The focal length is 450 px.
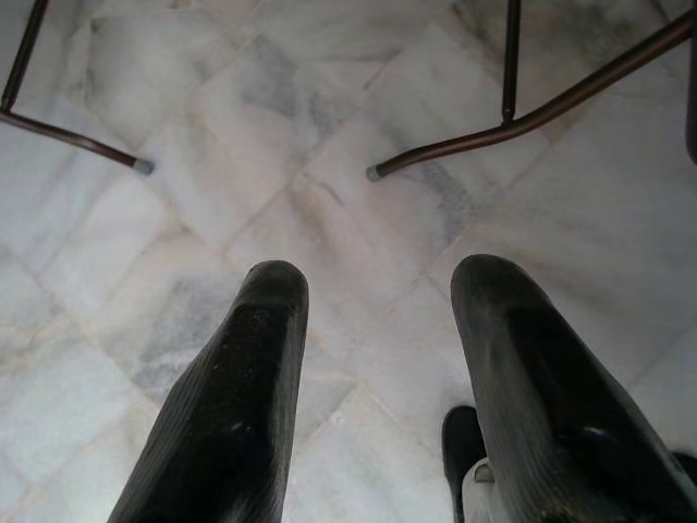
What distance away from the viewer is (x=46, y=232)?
2.640 ft

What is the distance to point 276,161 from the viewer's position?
762 millimetres

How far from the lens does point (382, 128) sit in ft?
2.465

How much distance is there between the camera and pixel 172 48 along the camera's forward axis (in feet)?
2.812

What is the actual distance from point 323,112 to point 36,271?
22.96 inches

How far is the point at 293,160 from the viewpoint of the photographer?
758mm

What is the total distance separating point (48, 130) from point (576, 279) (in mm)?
870

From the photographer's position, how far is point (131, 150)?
819 millimetres

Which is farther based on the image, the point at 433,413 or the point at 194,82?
the point at 194,82

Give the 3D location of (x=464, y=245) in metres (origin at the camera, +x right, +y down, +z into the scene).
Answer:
(0.174, -0.021, 0.680)

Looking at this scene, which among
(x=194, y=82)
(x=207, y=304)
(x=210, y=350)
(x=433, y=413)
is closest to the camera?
(x=210, y=350)

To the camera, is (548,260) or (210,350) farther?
(548,260)

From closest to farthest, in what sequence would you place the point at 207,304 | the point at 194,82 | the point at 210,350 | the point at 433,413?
the point at 210,350 < the point at 433,413 < the point at 207,304 < the point at 194,82

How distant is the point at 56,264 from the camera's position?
78.4 cm

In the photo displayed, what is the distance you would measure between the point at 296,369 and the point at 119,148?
88.0cm

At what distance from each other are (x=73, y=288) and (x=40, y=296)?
0.208 ft

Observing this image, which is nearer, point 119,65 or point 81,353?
point 81,353

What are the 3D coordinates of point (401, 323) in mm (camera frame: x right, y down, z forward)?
(76, 95, 666)

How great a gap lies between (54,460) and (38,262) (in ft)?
1.112

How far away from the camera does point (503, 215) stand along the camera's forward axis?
684mm

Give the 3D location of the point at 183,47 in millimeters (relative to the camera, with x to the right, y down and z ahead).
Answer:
(-323, -410, 854)

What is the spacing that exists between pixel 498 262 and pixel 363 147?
673mm

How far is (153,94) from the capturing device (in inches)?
33.08
